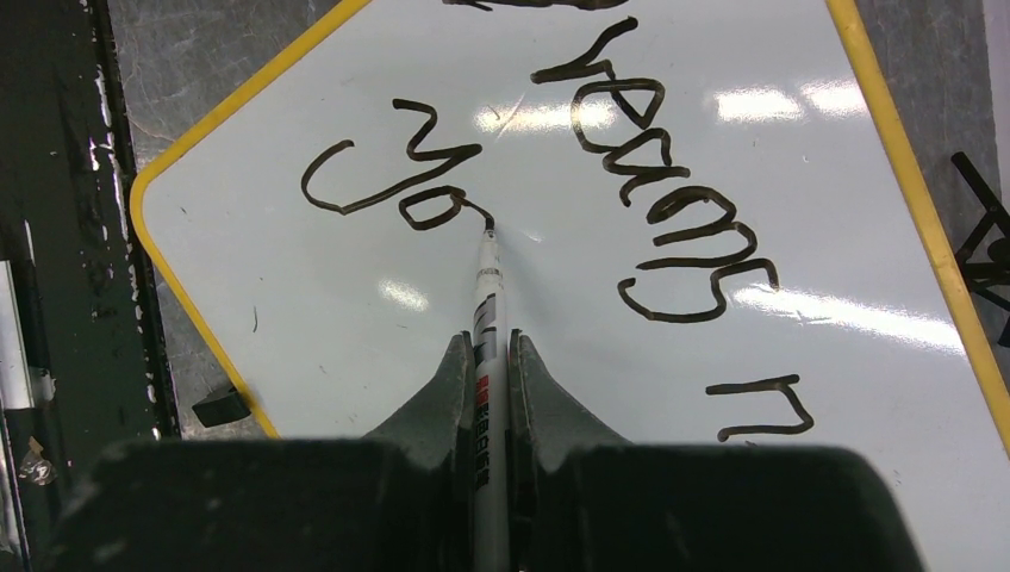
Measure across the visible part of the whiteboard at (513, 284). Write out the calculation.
True size: about 30.6 cm
Opposite edges: (170, 284), (961, 284)
Apparent size = 961 - 170 = 791 px
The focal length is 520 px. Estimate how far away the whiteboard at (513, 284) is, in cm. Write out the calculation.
Depth = focal length * true size / apparent size = 520 * 30.6 / 791 = 20.1 cm
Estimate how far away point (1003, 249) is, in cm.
40.4
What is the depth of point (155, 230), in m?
0.23
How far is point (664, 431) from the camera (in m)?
0.20
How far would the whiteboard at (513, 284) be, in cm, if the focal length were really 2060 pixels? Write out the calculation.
Depth = focal length * true size / apparent size = 2060 * 30.6 / 791 = 79.7 cm
